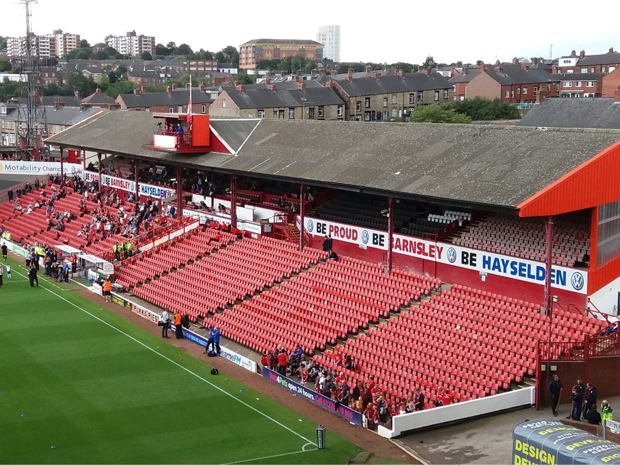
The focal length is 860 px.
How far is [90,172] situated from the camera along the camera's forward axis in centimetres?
5729

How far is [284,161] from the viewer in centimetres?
3697

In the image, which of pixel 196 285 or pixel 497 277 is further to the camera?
pixel 196 285

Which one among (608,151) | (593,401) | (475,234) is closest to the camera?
(593,401)

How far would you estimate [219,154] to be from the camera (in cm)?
4181

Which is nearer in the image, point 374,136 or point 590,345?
point 590,345

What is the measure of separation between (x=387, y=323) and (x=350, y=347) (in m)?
1.58

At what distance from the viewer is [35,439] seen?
21723 mm

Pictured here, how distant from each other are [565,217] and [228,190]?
21306mm

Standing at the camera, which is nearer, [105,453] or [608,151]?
[105,453]

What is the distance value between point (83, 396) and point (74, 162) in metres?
43.5

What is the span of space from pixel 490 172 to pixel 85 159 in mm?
38804

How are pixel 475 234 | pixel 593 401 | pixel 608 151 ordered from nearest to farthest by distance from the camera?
pixel 593 401 < pixel 608 151 < pixel 475 234

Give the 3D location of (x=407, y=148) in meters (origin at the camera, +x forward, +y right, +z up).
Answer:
(33.39, 3.79, 3.28)

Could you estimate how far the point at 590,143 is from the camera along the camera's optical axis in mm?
26599

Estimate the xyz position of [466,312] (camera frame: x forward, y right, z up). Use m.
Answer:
(26.46, 4.84, -2.48)

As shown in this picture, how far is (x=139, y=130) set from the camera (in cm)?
5202

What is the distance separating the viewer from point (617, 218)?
1022 inches

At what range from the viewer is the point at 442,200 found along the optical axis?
2720cm

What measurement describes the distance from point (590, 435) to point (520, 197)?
402 inches

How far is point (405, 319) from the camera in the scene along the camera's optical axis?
27.7 meters

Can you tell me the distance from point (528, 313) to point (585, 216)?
405cm

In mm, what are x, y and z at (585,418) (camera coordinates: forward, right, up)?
(20544, 6654, -4482)
